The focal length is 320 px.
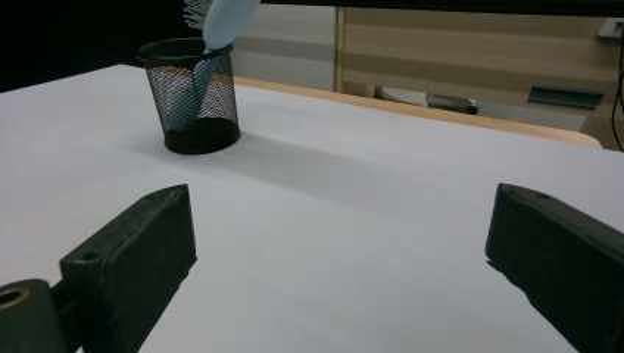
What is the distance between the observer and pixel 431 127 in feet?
1.240

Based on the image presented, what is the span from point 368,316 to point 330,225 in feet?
0.248

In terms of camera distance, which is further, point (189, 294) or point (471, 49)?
point (471, 49)

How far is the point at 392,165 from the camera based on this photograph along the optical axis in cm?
30.5

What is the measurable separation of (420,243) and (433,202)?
5.2 centimetres

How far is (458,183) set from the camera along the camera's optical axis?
278 millimetres

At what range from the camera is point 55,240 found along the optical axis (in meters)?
0.222

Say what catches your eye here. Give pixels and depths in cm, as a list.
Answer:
- cup [193,94]: 29.5 cm

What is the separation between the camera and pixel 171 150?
1.095 ft

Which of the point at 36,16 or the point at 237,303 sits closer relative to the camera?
the point at 237,303

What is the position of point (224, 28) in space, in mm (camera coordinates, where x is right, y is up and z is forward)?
(-72, 123, 264)

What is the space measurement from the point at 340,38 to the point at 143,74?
1.048 m

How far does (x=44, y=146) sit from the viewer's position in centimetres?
34.4

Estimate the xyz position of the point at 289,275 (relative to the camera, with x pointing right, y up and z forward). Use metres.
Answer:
(-0.013, -0.061, 0.195)

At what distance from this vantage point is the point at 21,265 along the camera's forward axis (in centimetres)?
20.3

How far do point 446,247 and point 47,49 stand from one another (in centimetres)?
155.8

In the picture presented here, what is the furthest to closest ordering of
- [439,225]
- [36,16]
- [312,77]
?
[312,77] → [36,16] → [439,225]

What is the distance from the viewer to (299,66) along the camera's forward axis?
156.0 centimetres
